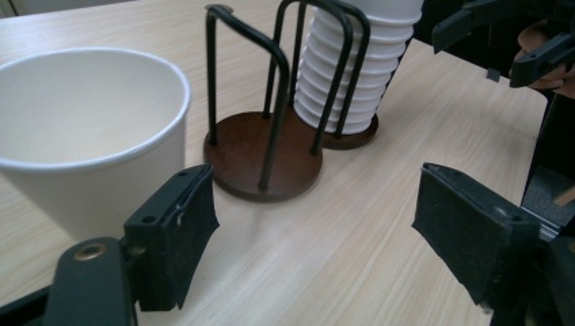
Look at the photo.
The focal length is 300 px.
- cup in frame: Yes
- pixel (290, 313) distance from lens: 0.184 m
